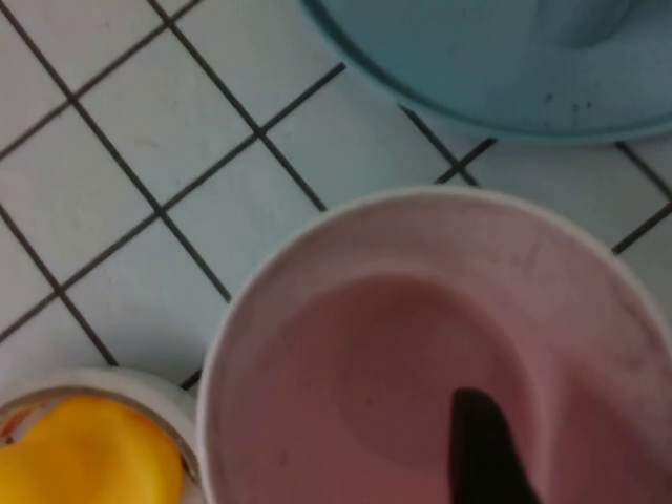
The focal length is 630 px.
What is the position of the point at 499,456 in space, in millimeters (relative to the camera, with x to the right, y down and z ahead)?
(23, 27, 87)

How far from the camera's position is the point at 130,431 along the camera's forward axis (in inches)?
7.18

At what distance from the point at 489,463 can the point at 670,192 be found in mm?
135

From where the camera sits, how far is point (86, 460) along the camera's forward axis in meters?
0.18

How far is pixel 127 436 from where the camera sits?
18.2 cm

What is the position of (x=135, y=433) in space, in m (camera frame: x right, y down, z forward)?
(-0.055, 0.050, 0.182)

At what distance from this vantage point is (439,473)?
6.13 inches

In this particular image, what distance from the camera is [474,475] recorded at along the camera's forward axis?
82mm

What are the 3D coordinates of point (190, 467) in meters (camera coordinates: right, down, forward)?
(-0.039, 0.060, 0.183)

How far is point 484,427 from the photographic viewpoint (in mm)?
95

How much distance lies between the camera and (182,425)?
7.14 inches

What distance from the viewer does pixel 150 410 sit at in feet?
0.60

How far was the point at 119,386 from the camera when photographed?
0.603 feet
